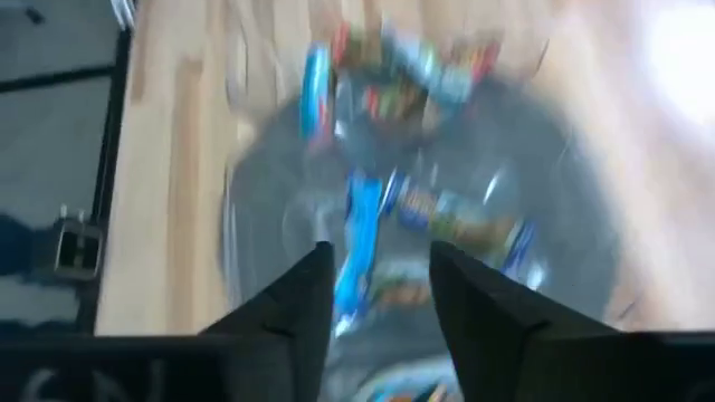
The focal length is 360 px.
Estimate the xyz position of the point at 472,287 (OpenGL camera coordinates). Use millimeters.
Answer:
(25, -19, -78)

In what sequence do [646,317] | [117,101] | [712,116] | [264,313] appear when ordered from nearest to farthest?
[264,313]
[646,317]
[712,116]
[117,101]

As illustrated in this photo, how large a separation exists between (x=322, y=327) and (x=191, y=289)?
1.007 feet

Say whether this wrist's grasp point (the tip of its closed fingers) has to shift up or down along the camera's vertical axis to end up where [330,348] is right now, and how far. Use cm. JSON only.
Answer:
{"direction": "down", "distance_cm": 11.2}

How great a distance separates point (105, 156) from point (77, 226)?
10.1cm

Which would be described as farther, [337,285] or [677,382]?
[337,285]

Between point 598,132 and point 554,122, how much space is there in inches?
1.68

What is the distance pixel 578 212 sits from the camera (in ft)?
1.102

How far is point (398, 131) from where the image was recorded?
1.211 feet

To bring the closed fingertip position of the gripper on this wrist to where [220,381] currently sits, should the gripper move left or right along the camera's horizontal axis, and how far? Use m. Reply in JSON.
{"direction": "left", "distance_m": 0.023}

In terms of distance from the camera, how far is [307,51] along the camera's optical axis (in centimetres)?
43.1

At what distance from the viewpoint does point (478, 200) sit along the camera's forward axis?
347 mm

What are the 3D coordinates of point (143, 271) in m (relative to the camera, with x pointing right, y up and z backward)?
(-0.208, -0.074, -0.356)

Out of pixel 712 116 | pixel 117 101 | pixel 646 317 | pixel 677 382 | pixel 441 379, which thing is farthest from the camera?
pixel 117 101

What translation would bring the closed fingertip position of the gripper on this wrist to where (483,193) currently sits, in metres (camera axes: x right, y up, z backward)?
(0.112, 0.022, -0.240)

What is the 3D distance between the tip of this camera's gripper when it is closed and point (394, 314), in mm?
218

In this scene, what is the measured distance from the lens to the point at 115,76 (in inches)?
17.58

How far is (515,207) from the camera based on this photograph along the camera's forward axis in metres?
0.343

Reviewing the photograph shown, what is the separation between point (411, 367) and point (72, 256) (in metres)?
0.314

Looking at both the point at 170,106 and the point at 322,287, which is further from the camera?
the point at 170,106

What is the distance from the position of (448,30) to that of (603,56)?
0.558 ft

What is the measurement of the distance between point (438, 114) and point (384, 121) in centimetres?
5.3

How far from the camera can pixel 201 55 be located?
0.445 metres

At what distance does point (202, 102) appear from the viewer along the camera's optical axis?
1.380 ft

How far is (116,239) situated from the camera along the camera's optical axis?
0.370 meters

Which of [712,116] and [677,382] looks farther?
[712,116]

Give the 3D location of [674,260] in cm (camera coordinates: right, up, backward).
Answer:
(28.0, -5.6, -31.5)
